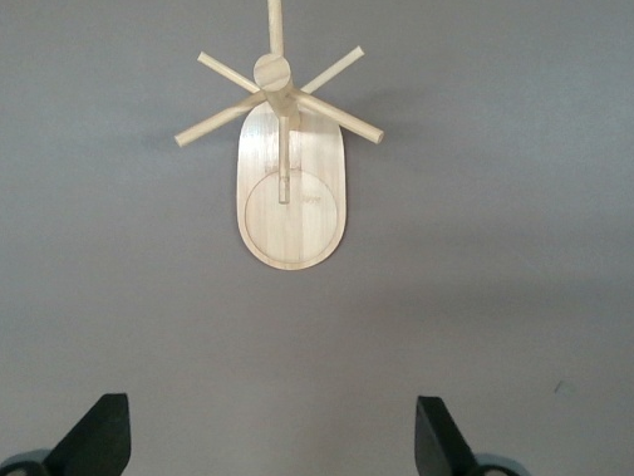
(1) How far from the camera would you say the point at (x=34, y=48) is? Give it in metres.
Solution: 0.597 metres
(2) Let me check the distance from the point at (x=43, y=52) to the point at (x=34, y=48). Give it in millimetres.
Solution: 12 millimetres
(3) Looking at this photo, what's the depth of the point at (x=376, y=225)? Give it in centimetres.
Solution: 62.8 centimetres
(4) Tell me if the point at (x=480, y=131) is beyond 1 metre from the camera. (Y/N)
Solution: N
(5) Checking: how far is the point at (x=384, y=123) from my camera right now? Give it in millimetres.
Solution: 612 millimetres
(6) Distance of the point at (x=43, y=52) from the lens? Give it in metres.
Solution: 0.598 metres
